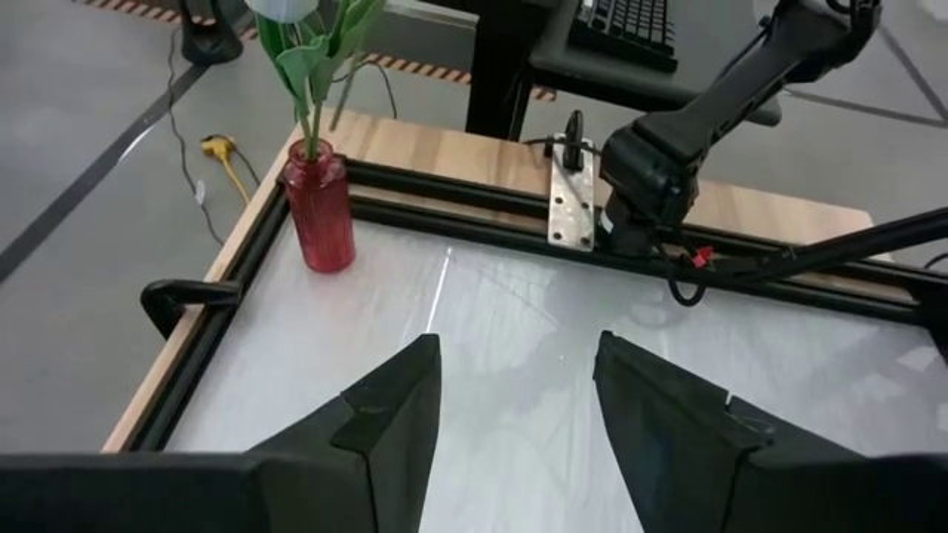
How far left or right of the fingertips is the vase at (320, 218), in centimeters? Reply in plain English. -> Lining my fingers up with the vase at (320, 218) takes a sideways move of 14.9 cm to the left.
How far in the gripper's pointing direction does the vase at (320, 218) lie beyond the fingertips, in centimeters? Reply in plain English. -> The along-axis distance from the fingertips to the vase at (320, 218) works out to 31.1 cm.
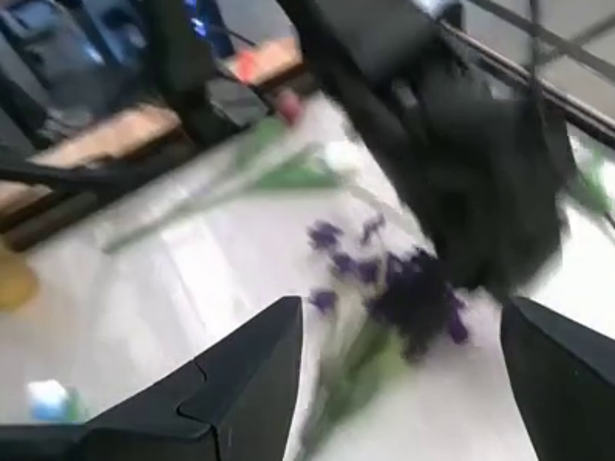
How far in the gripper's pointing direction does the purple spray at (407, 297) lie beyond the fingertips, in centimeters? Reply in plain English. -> The along-axis distance from the fingertips to the purple spray at (407, 297) works out to 33.9 cm.
